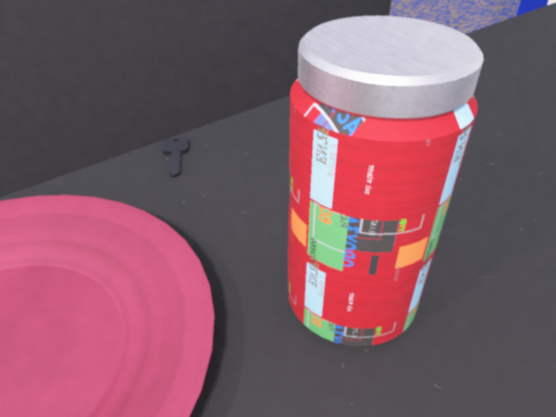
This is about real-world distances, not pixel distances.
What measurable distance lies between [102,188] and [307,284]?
19.3 centimetres

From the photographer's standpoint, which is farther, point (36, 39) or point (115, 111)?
point (115, 111)

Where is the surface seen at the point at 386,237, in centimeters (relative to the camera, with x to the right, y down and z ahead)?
(4.2, 1.1, 17.4)

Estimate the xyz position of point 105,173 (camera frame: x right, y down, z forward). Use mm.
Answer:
(-132, -27, 345)

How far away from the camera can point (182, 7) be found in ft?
2.281

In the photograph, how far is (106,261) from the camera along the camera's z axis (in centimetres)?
26.2

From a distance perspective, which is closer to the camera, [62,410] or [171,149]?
[62,410]

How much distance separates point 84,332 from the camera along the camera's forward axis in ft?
0.753

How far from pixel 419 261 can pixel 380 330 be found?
0.043 meters

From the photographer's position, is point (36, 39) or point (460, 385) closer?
point (460, 385)

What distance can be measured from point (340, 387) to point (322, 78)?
0.462ft

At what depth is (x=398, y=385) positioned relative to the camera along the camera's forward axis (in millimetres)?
211

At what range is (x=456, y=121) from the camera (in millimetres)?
153

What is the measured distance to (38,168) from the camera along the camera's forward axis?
2.244 ft

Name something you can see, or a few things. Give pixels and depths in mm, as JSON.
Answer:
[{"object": "jar", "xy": [373, 168], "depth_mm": 155}]

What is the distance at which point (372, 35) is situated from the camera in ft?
0.547

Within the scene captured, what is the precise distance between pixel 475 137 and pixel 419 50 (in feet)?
0.845

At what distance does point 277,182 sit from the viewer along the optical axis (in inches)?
13.16
